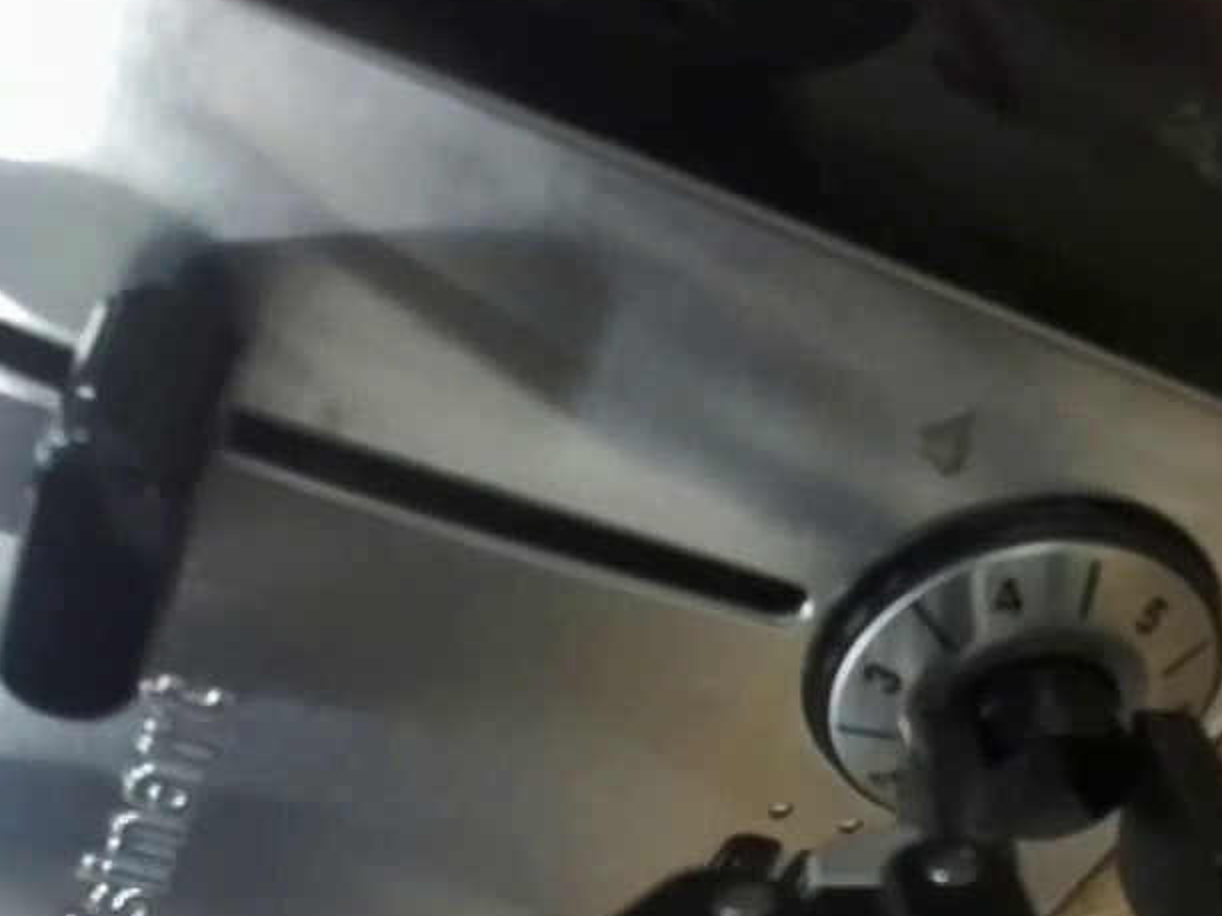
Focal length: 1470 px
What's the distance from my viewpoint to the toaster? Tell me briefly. Approximately 5.3 in.
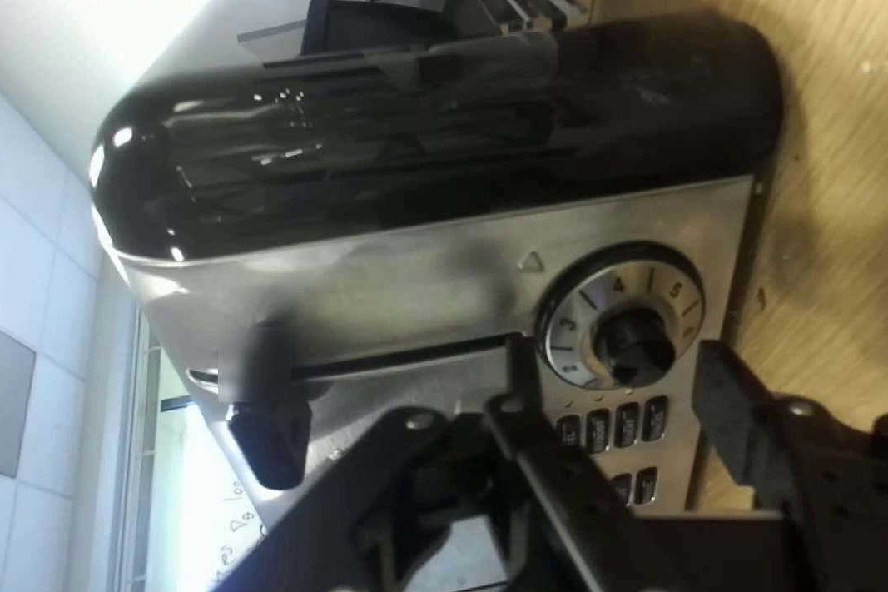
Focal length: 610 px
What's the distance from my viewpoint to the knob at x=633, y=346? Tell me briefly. Approximately 6.3 in.
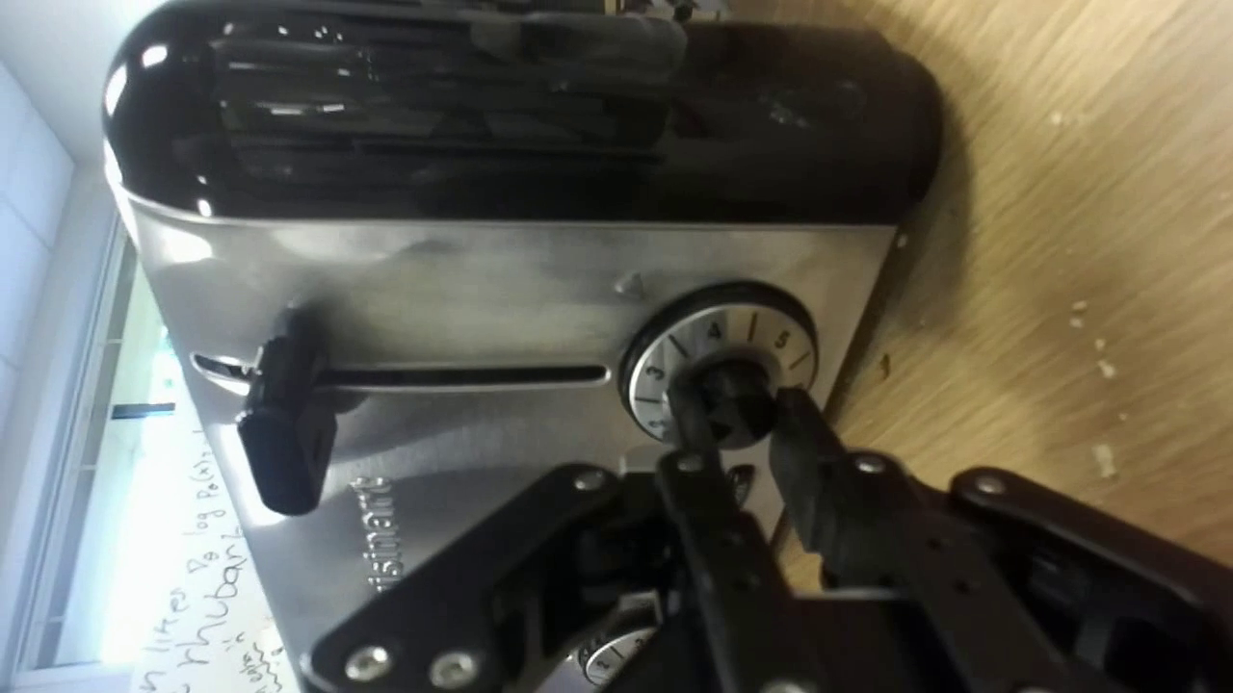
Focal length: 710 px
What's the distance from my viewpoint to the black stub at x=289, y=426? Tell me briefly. Approximately 5.2 in.
